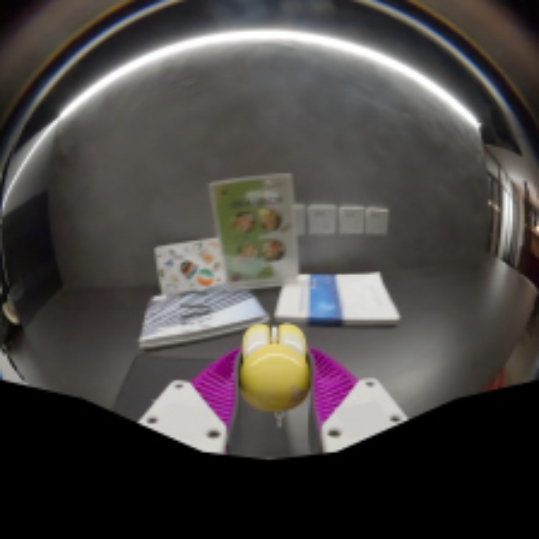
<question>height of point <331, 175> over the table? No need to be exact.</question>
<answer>0.33 m</answer>
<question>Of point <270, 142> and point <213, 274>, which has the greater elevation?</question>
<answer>point <270, 142></answer>
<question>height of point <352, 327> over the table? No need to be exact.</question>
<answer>0.00 m</answer>
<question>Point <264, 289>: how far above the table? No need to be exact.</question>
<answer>0.00 m</answer>
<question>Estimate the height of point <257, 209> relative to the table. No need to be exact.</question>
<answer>0.24 m</answer>
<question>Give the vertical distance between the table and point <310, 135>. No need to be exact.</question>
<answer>0.46 m</answer>
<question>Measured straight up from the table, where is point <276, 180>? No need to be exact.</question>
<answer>0.32 m</answer>
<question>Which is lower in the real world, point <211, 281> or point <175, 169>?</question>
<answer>point <211, 281></answer>
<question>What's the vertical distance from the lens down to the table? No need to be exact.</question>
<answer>0.30 m</answer>
